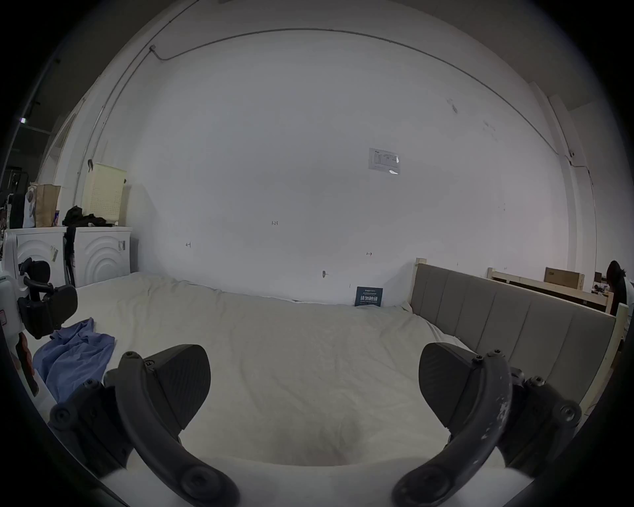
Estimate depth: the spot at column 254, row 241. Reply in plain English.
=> Close to 1149 mm.
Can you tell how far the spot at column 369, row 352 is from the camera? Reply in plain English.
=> The spot at column 369, row 352 sits about 583 mm away.
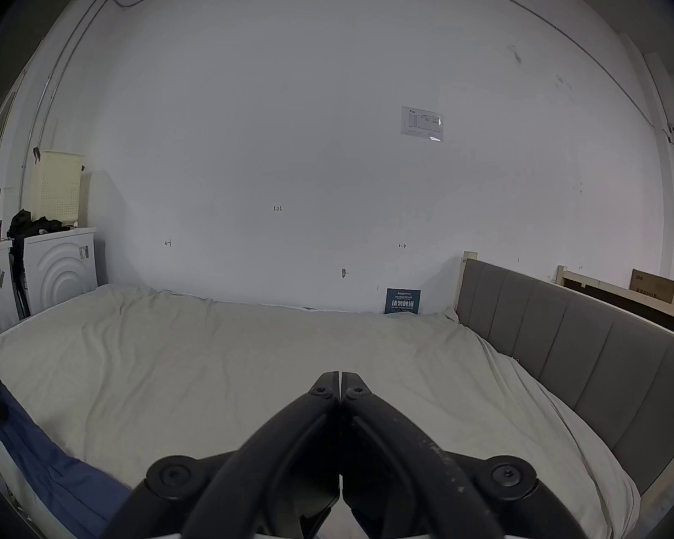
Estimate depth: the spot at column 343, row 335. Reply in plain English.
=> Close to 867 mm.
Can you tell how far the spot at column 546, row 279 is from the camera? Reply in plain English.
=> The spot at column 546, row 279 sits about 1161 mm away.
